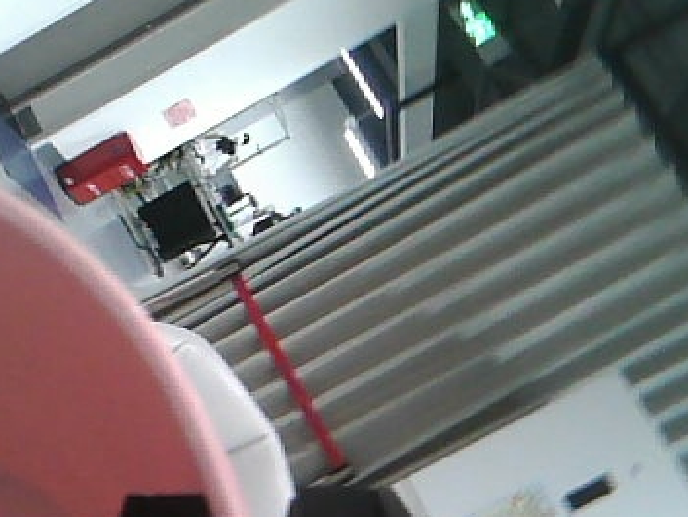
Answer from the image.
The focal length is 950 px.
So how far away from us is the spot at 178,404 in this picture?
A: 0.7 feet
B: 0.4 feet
B: 0.4 feet
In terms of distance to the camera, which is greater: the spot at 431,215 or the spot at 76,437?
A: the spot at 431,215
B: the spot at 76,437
A: the spot at 431,215
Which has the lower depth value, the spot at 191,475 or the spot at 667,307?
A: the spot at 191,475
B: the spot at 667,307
A: the spot at 191,475
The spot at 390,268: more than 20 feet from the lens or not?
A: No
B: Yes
A: No
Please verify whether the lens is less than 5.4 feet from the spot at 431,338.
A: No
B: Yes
A: No
